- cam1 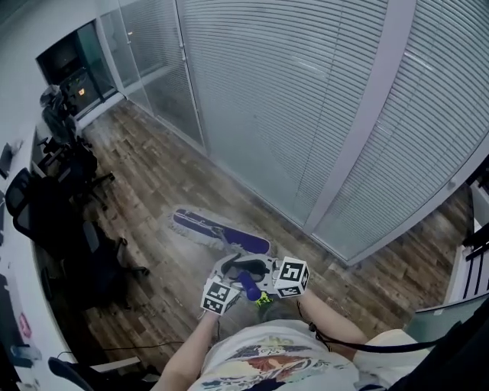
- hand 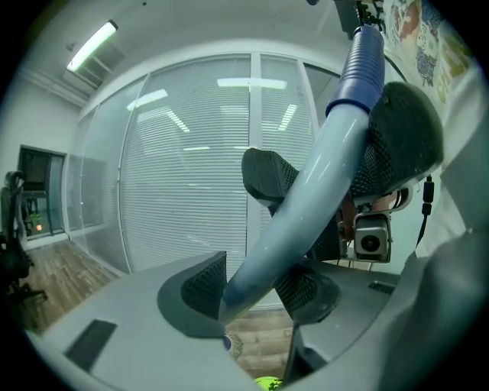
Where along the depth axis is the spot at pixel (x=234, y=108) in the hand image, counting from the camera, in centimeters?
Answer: 75.0 cm
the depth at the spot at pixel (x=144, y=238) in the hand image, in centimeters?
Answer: 78.1 cm
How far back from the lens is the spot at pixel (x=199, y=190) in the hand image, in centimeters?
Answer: 77.0 cm
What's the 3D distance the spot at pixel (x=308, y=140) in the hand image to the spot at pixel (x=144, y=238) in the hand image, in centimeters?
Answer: 159.0 cm
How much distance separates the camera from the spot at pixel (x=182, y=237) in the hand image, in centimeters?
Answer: 77.7 cm
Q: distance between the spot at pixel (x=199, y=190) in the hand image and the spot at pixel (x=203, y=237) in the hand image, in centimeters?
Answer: 34.8 cm
